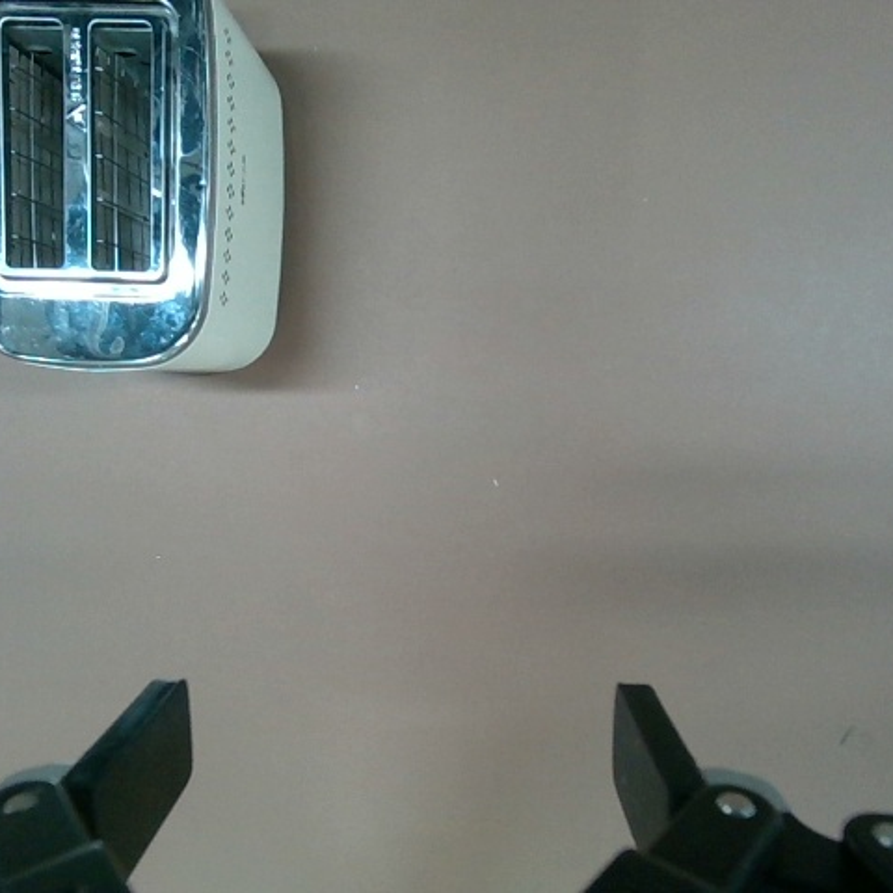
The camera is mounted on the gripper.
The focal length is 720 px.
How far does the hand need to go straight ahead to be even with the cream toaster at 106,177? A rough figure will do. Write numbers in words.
Twenty-nine centimetres.
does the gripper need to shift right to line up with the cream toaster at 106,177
No.
